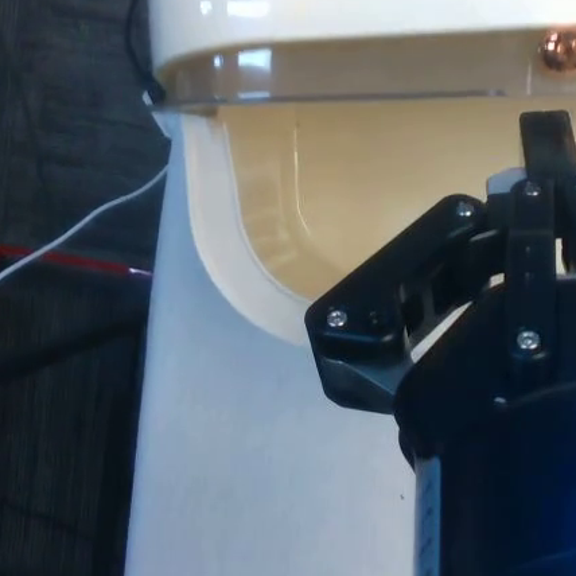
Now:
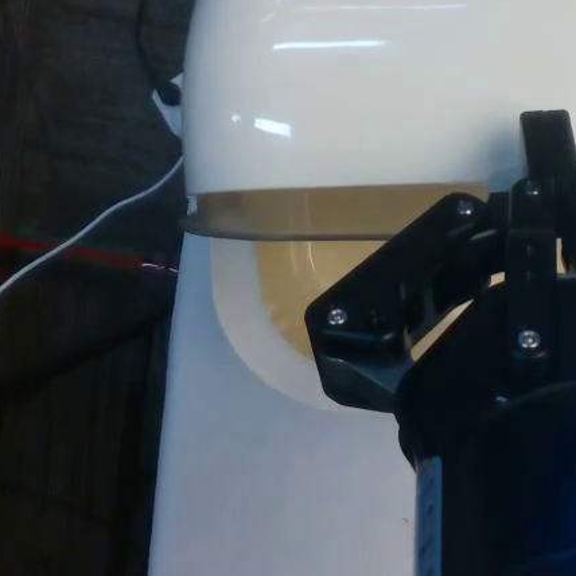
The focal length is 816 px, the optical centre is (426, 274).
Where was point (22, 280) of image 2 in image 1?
[8, 287]
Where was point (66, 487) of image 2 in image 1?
[51, 502]
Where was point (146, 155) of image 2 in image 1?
[136, 158]
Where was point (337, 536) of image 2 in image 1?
[327, 516]
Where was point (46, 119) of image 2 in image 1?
[34, 122]
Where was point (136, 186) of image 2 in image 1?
[126, 189]
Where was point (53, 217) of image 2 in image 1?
[40, 222]
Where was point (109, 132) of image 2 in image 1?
[99, 135]
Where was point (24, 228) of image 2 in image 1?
[11, 233]
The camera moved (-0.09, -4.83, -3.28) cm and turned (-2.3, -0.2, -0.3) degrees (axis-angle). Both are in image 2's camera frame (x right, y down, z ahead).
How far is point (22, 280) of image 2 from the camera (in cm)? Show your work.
In image 1: (8, 287)
Lens distortion: small
Without the rotation = (8, 287) rotated by (2.3, 0.2, 0.3) degrees = (12, 252)
Shift in y = 252 - 280 = -28 px
Pixels from centre = 252 - 274 = -22 px
Depth = (focal length · move down - pixels from centre · move ahead) / shift = (816 · (-4.83) - (-22) · (-3.28)) / (-28) = (-3941.28 - 72.16) / (-28) = -4013.44 / (-28) = 143.3 cm
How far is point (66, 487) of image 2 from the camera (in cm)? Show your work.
In image 1: (51, 502)
Lens distortion: small
Without the rotation = (51, 502) rotated by (2.3, 0.2, 0.3) degrees = (57, 465)
Shift in y = 465 - 487 = -22 px
Pixels from centre = 465 - 274 = 191 px
Depth = (focal length · move down - pixels from centre · move ahead) / shift = (816 · (-4.83) - 191 · (-3.28)) / (-22) = (-3941.28 - (-626.48)) / (-22) = -3314.8 / (-22) = 150.7 cm
